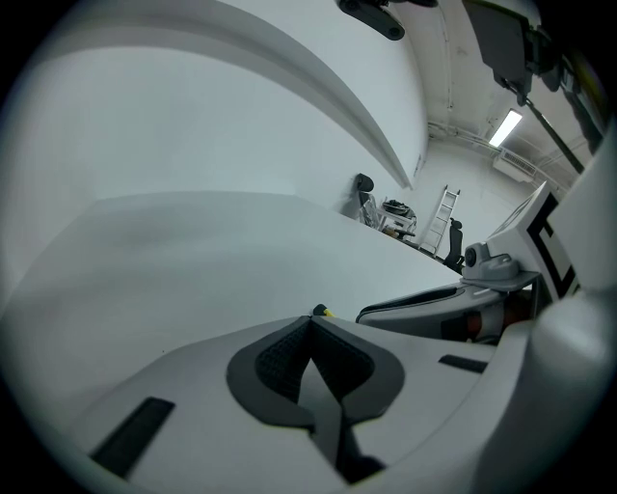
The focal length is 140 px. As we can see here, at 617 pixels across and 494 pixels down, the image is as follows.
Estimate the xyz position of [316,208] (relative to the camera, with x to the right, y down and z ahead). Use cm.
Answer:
(4.0, -17.7, 68.7)

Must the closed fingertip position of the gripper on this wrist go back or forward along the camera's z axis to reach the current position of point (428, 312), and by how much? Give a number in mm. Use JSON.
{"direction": "back", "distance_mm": 38}

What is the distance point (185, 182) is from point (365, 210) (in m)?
1.312

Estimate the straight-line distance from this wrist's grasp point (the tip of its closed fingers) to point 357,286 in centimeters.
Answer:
12.4

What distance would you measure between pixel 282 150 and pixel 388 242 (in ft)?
2.321

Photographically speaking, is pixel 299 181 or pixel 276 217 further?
pixel 299 181

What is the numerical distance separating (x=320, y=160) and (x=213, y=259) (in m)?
1.003

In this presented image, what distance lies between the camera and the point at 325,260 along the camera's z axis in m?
0.260

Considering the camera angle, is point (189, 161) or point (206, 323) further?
point (189, 161)

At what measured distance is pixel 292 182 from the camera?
877mm

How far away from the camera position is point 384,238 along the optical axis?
0.517 meters

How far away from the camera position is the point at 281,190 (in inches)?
33.09

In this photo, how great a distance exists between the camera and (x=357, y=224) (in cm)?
61.6

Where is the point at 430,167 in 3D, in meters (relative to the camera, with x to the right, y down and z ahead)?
(3.283, -2.101, 2.929)

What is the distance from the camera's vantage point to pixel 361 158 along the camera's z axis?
4.140 feet

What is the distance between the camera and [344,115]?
854 mm

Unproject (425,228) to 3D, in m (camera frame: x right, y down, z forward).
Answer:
(3.187, -0.468, 3.297)

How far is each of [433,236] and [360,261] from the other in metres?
4.330

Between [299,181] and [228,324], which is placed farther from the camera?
[299,181]

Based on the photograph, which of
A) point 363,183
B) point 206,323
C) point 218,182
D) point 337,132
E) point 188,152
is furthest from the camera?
point 363,183

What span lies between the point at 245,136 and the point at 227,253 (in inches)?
24.90

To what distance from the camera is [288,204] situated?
2.049 feet

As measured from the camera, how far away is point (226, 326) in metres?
0.110

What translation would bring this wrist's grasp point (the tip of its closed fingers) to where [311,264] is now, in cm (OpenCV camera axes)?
(-0.2, -2.1, 12.9)

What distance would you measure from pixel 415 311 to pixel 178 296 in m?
0.210

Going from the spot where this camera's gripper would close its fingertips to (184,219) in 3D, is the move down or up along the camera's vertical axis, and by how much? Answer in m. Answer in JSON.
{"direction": "up", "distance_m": 0.111}

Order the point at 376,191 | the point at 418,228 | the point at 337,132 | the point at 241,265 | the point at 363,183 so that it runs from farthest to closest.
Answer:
the point at 418,228
the point at 376,191
the point at 363,183
the point at 337,132
the point at 241,265
